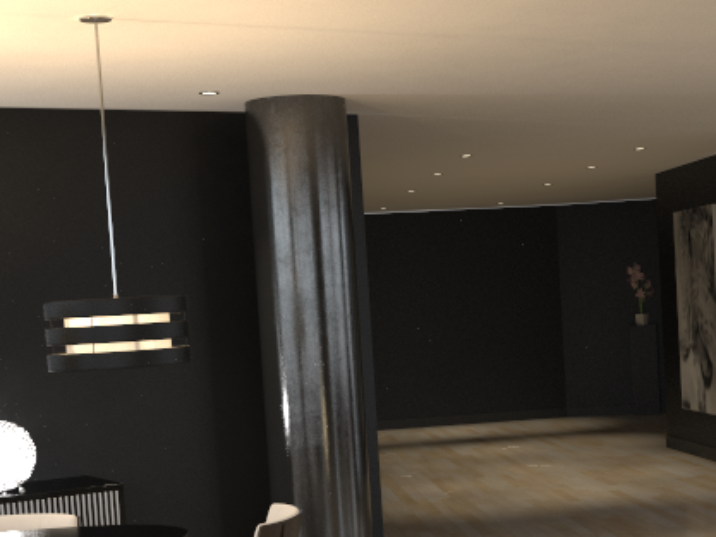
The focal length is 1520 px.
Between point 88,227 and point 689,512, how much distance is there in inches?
188

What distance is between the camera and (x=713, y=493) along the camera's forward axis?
37.4 ft

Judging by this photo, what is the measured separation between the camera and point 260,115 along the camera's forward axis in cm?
830

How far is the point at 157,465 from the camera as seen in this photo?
8466 mm

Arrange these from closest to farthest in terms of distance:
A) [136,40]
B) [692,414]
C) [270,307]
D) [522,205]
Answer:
1. [136,40]
2. [270,307]
3. [692,414]
4. [522,205]

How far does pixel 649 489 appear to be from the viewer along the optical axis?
11.8 m

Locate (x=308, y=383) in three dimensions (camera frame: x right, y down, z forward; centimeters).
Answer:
(-27, 62, 820)

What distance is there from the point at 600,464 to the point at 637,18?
804 cm

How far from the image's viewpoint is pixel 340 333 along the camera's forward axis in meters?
8.26

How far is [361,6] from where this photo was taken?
590 cm

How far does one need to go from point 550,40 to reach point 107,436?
10.8 feet

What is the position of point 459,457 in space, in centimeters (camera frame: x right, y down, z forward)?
(103, 192, 1526)

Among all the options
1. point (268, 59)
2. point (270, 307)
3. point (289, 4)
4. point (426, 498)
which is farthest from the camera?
point (426, 498)

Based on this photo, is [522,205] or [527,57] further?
[522,205]

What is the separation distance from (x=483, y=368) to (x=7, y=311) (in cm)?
1171

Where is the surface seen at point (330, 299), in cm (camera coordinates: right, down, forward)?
(-15, 17, 825)

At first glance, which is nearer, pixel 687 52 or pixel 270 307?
pixel 687 52

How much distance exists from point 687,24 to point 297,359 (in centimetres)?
284

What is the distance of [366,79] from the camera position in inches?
308

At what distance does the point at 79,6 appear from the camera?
569 centimetres

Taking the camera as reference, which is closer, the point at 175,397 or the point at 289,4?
the point at 289,4

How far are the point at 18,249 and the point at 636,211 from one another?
12.3 metres

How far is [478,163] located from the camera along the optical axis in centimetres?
1294
